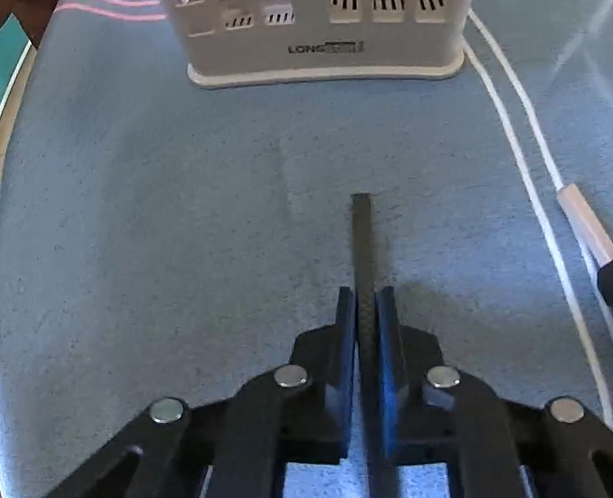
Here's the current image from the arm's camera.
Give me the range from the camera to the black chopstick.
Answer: 13.9 centimeters
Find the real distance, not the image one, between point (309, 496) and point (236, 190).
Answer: 11.4 centimeters
